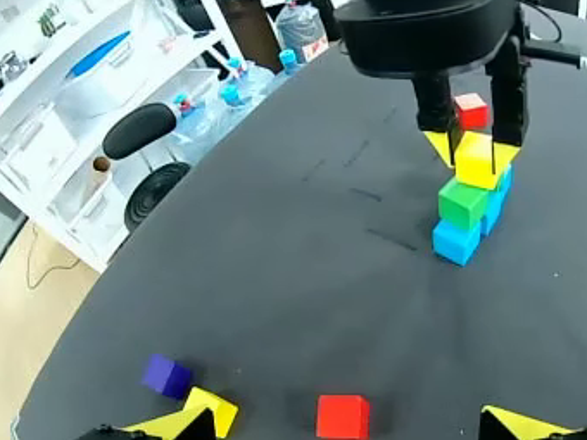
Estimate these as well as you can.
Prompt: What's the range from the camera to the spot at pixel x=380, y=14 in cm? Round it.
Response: approximately 12 centimetres

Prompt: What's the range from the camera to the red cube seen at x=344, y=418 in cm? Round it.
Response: approximately 21 centimetres

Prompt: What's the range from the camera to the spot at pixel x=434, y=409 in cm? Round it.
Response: approximately 22 centimetres

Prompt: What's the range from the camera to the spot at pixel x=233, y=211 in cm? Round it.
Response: approximately 41 centimetres

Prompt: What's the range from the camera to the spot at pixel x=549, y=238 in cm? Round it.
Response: approximately 26 centimetres

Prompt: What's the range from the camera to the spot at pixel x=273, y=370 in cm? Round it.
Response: approximately 28 centimetres

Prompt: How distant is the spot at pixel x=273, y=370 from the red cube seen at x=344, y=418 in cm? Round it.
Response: approximately 9 centimetres

